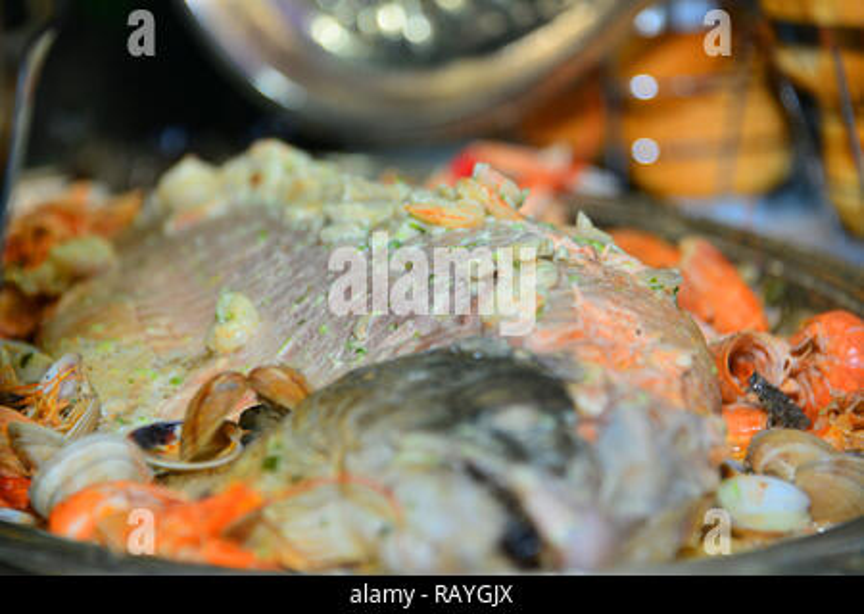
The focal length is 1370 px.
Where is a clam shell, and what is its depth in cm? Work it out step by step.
Position in the image: (85, 469)
Edge pixels: (31, 490), (137, 449)
Apparent size = √((137 − 31)² + (490 − 449)²) = 114 px
Physical size ≈ 4.1 cm
Distance from the camera = focal length × physical size ÷ apparent size = 1370 × 4.1 ÷ 114 = 49.3 cm
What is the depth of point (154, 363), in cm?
62.3
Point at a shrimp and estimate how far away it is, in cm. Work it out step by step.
Position in the image: (168, 517)
Edge pixels: (52, 511), (267, 565)
Apparent size = √((267 − 52)² + (565 − 511)²) = 222 px
Physical size ≈ 7.6 cm
Distance from the camera = focal length × physical size ÷ apparent size = 1370 × 7.6 ÷ 222 = 46.9 cm
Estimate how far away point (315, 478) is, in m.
0.461
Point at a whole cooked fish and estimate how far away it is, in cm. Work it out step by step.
Position in the image: (411, 378)
Edge pixels: (77, 286), (711, 471)
Apparent size = √((711 − 77)² + (471 − 286)²) = 660 px
Physical size ≈ 23.2 cm
Distance from the camera = focal length × physical size ÷ apparent size = 1370 × 23.2 ÷ 660 = 48.2 cm
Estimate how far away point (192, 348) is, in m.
0.623
